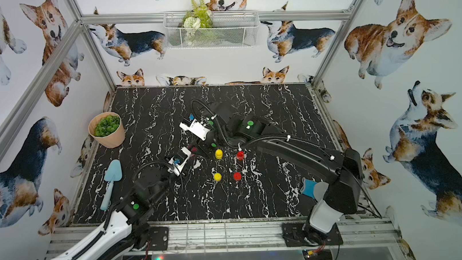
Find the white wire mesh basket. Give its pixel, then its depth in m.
(240, 28), 0.863 m
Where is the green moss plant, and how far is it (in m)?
(108, 124), 0.927 m
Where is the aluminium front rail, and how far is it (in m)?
(267, 239), 0.756 m
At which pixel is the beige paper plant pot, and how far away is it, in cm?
(111, 140), 90.5 cm
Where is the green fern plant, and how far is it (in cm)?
(199, 17), 84.0 cm
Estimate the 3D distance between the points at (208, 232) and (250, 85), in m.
0.80
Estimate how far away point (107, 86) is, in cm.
122.3
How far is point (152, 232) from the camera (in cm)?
76.3
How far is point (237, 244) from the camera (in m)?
0.74
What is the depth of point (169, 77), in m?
1.26
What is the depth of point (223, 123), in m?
0.56
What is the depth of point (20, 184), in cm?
63.2
